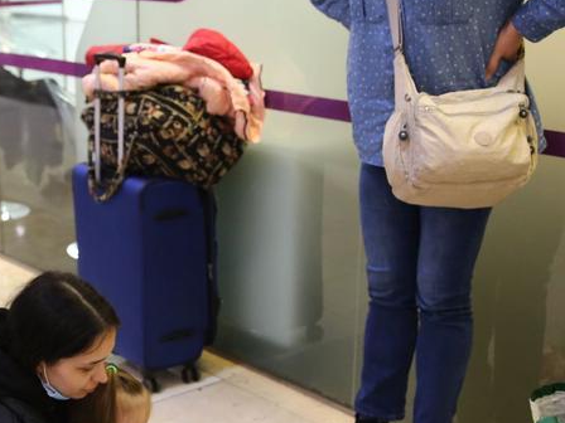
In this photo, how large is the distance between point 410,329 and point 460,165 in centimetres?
57

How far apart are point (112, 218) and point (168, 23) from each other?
846 millimetres

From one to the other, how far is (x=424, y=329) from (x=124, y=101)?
46.3 inches

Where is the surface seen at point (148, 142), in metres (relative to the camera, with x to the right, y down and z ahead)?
(-0.41, -0.21, 3.04)

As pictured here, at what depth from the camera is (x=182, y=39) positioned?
3576 mm

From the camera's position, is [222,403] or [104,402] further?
[222,403]

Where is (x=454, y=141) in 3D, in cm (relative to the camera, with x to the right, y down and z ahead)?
(35, -14, 214)

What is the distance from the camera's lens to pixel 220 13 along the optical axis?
338 cm

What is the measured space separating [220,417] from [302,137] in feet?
2.93

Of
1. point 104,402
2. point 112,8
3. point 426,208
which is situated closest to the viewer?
point 104,402

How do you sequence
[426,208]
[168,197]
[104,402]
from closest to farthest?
[104,402] → [426,208] → [168,197]

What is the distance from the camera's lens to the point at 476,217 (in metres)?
2.36

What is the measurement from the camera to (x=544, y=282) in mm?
2611

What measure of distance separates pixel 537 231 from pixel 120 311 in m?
1.31

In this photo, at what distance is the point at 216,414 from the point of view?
3063 millimetres

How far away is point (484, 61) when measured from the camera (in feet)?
7.36

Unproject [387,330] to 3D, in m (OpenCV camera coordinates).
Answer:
(0.26, 0.29, 2.56)

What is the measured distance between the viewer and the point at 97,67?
3.13 meters

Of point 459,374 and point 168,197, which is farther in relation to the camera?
point 168,197

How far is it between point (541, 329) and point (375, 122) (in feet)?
2.32

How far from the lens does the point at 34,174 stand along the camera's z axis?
4.47 metres

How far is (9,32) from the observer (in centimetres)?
447
